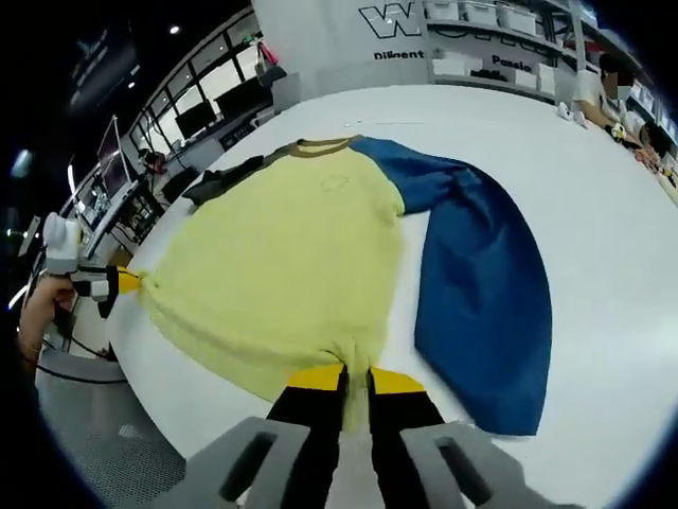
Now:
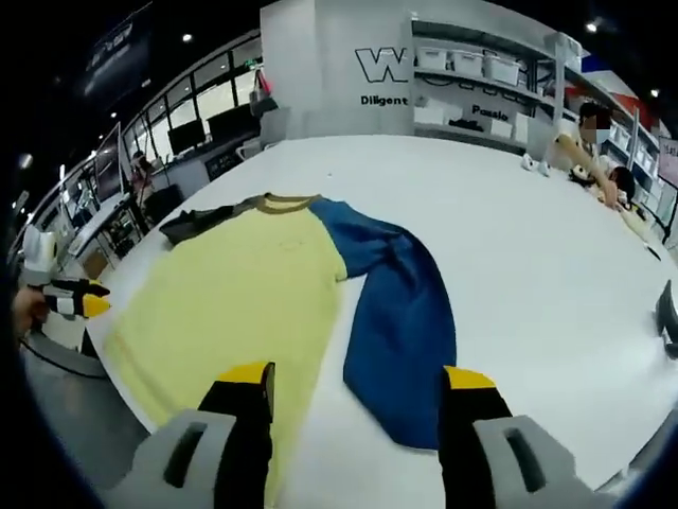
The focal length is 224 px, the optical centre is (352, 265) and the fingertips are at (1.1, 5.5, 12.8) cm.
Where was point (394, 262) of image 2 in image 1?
[461, 198]
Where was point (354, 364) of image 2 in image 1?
[427, 326]
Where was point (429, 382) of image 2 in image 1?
[523, 350]
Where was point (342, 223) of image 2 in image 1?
[392, 158]
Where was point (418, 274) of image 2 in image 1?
[492, 211]
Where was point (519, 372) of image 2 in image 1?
[624, 334]
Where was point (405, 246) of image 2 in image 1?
[472, 180]
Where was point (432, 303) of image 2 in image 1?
[515, 247]
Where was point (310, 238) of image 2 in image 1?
[358, 174]
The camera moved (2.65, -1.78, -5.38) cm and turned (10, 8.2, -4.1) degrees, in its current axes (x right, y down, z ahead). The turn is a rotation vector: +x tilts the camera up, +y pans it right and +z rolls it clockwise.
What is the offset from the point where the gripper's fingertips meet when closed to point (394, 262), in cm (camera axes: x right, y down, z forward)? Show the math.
In image 1: (461, 198)
Lens distortion: too large to triangulate
Depth ≈ 25.8 cm
Right of the camera = (x - centre x) · depth / focal length = (394 - 352) · 25.8 / 224 = 4.8 cm
Down from the camera = (y - centre y) · depth / focal length = (262 - 265) · 25.8 / 224 = -0.3 cm
From the fingertips = (right, down, depth) - fingertips = (4.8, -0.3, 25.8) - (1.1, 5.5, 12.8) = (3.7, -5.8, 13.0) cm
Would closing now pinch that exact spot? no
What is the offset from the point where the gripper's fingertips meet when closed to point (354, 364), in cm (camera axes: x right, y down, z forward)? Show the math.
In image 1: (427, 326)
Lens distortion: too large to triangulate
Depth ≈ 17.6 cm
Right of the camera ≈ 0.2 cm
Down from the camera ≈ 8.3 cm
From the fingertips = (right, down, depth) - fingertips = (0.2, 8.3, 17.6) - (1.1, 5.5, 12.8) = (-0.9, 2.8, 4.8) cm
Would closing now pinch that exact spot? no
